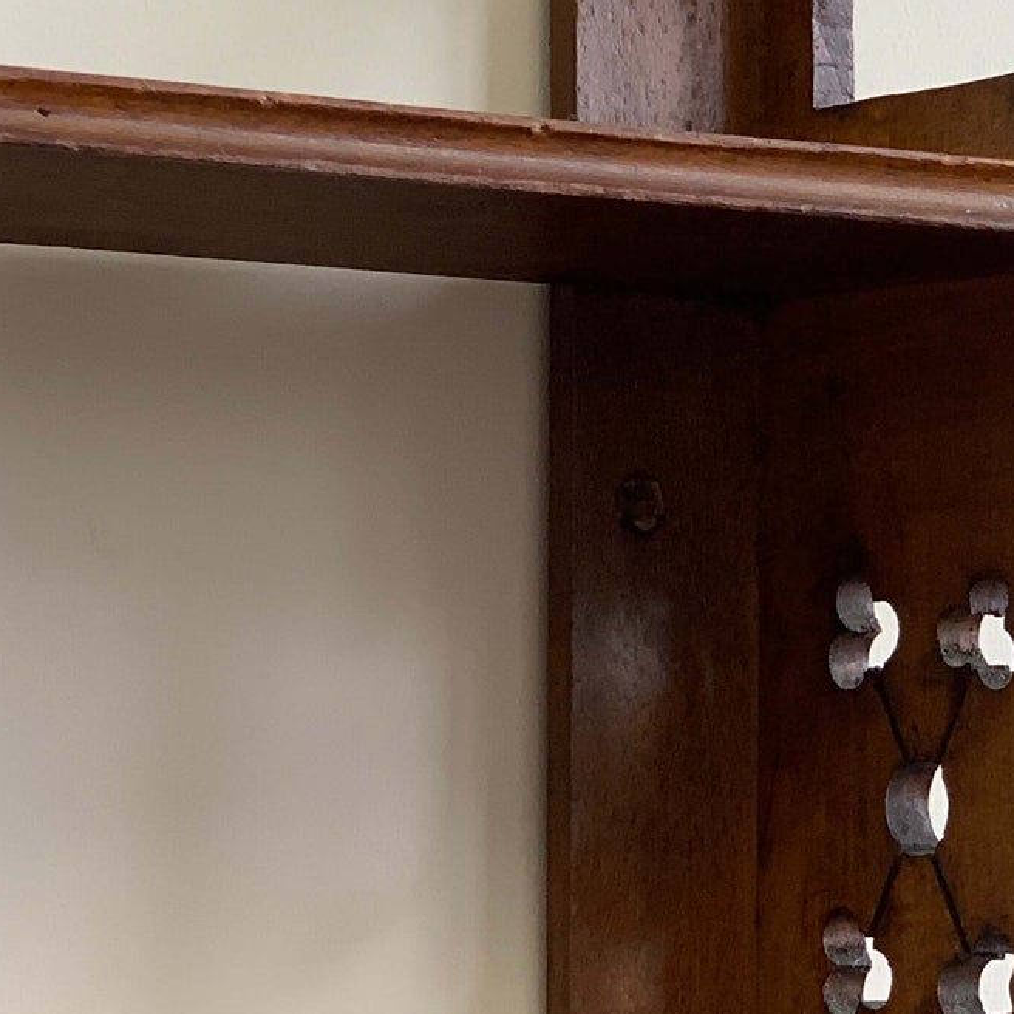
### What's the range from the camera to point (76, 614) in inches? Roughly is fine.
45 inches

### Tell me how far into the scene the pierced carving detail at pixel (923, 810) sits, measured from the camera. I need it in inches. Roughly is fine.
45 inches

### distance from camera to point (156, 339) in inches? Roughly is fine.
46 inches

